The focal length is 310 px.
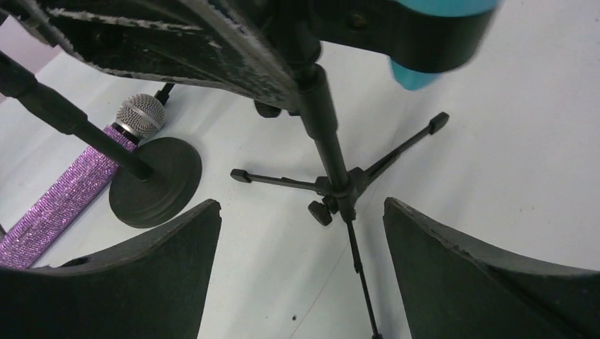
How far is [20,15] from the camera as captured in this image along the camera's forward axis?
101mm

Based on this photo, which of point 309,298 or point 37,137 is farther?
point 37,137

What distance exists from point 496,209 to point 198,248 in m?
0.22

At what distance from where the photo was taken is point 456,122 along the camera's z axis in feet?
0.92

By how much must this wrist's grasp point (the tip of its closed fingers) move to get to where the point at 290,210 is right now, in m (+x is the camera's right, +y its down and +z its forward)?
(-0.011, 0.020, 0.135)

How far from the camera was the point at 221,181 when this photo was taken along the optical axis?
0.32m

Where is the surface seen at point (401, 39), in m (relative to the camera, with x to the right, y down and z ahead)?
(0.028, -0.037, 0.086)

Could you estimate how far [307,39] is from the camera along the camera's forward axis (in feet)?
0.36

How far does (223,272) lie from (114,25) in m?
0.22

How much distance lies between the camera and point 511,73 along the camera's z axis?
291 millimetres

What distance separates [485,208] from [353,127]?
0.455 ft

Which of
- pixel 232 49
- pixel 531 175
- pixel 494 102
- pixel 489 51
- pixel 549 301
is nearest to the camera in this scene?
pixel 549 301

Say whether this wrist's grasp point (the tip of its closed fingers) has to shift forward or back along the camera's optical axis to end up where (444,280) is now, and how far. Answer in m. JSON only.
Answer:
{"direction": "back", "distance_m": 0.062}

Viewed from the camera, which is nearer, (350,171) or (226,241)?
(350,171)

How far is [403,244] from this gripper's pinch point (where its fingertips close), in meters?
0.05

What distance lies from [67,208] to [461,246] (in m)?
0.40

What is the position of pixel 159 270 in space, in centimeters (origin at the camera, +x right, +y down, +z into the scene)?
(-4.1, 2.8, 8.6)

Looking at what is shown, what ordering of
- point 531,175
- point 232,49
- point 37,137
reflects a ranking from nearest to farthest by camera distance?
point 232,49 < point 531,175 < point 37,137

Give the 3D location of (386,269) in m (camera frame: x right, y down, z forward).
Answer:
(0.065, 0.077, 0.236)

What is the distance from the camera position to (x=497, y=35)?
318mm

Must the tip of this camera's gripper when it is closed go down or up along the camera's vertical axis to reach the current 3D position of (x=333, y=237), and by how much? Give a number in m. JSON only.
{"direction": "down", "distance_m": 0.040}

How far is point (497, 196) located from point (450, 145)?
58 millimetres

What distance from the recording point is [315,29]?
0.10 m

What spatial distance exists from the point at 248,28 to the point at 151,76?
48 mm

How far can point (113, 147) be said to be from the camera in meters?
0.29

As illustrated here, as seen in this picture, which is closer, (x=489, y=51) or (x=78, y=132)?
(x=78, y=132)

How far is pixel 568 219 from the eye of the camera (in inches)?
8.59
